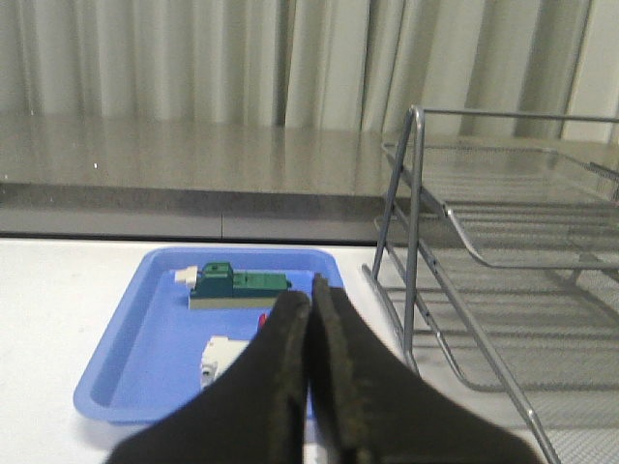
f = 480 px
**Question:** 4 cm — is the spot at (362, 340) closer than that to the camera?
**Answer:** No.

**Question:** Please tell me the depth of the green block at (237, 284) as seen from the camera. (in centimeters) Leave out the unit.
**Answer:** 57.3

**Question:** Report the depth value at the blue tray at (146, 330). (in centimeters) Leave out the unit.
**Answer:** 52.8

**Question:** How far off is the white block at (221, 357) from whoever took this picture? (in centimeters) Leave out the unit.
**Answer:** 44.0

